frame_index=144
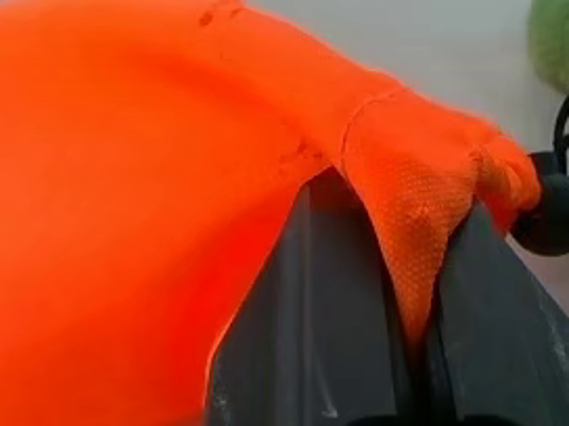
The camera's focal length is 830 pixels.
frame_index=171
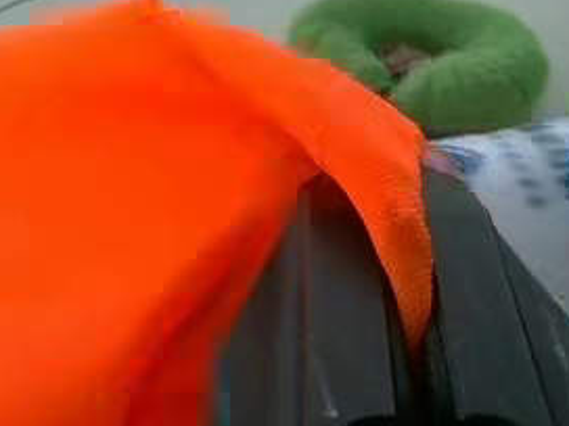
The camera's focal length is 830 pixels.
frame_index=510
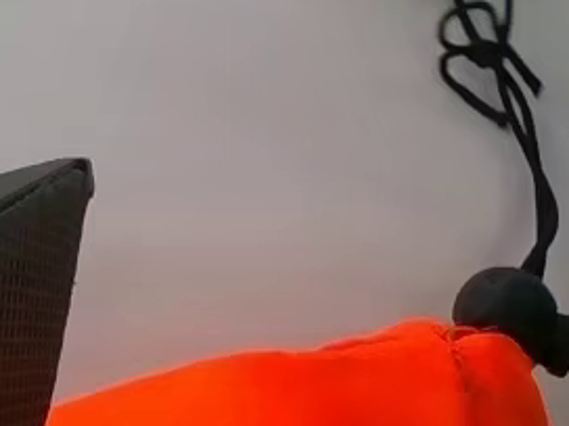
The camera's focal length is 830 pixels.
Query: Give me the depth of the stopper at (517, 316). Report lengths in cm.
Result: 12.8
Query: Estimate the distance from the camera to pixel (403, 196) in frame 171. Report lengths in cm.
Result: 7.4
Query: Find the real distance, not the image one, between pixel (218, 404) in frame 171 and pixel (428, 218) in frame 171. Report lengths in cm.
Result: 2.5
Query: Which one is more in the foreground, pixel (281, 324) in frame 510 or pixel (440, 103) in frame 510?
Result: pixel (281, 324) in frame 510
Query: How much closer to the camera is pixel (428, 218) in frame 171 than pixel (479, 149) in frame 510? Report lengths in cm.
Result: 10.9
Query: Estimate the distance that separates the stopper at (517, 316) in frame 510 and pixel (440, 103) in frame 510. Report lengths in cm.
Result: 7.7
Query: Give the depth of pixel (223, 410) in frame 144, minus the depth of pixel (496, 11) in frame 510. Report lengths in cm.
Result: -14.7
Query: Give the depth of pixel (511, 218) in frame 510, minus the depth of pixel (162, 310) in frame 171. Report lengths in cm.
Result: 6.4
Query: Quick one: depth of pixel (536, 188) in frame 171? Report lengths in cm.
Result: 13.7
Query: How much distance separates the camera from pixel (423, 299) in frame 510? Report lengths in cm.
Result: 16.0
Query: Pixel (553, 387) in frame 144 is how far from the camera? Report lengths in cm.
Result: 6.4
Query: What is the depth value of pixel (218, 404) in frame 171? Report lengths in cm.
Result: 6.3
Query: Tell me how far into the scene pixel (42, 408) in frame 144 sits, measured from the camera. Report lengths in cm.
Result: 15.8
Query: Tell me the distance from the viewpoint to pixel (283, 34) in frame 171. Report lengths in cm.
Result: 27.1
